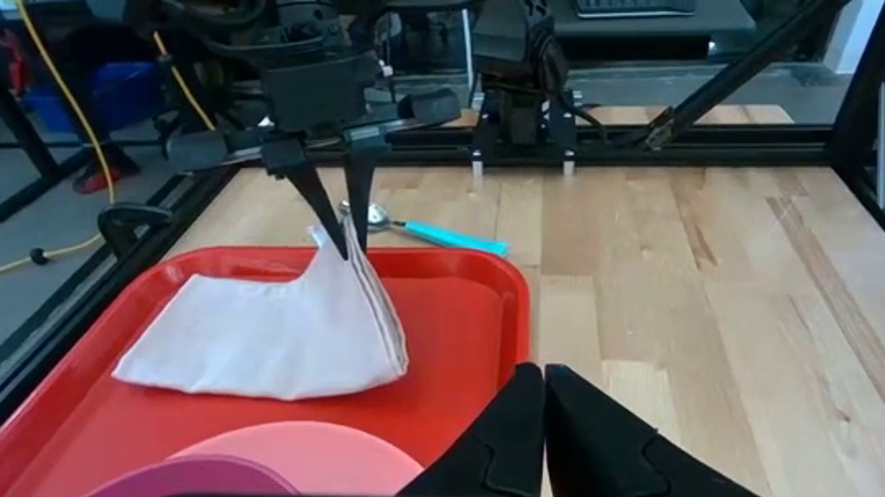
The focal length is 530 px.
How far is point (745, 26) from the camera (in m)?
0.81
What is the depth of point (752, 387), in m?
0.37
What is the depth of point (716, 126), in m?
0.64
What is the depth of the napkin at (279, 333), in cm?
39.5
